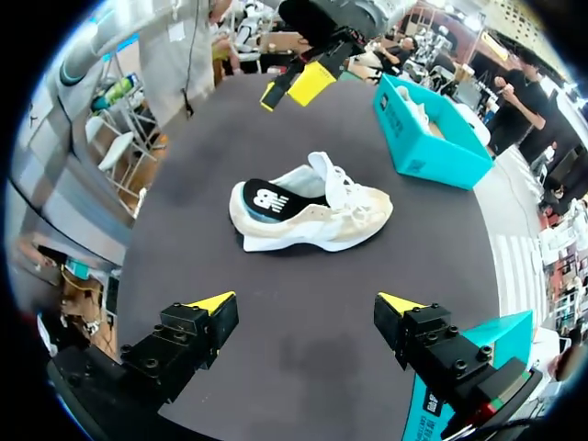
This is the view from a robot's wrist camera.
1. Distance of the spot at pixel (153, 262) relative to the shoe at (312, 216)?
roughly 33.8 cm
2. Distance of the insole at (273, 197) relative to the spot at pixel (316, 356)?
roughly 26.6 cm
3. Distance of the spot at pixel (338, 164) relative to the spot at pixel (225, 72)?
roughly 320.4 cm
